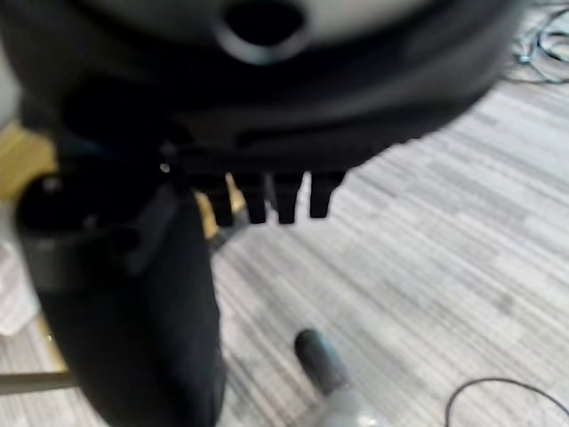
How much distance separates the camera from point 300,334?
1.715 ft

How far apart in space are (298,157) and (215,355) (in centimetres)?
8.0

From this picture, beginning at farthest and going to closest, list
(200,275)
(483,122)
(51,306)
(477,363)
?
(483,122) → (477,363) → (200,275) → (51,306)

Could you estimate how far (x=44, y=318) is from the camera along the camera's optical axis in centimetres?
6.5

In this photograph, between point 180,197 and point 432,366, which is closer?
point 180,197

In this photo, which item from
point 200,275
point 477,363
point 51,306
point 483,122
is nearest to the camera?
point 51,306

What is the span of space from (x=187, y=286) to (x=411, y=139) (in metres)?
0.072

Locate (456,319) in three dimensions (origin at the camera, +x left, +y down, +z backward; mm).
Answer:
(-316, 179, -493)

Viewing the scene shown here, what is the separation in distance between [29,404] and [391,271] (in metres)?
0.864

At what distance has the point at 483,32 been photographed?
44mm

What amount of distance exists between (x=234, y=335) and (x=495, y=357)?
1.565 ft

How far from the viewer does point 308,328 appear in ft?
1.742

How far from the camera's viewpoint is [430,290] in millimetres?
520

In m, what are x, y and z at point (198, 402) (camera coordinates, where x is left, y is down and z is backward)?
(0.031, 0.065, -0.097)

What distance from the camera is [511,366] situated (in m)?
0.450

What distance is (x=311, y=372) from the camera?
1.590 feet

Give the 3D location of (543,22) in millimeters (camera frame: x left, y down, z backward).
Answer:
(-699, -537, -700)

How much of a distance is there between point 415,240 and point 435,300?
122 mm

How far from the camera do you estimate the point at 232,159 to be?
72 mm

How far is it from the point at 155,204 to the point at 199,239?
0.073ft

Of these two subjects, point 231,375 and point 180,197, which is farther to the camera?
point 231,375

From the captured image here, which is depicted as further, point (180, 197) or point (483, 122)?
point (483, 122)

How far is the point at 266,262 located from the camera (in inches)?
23.94
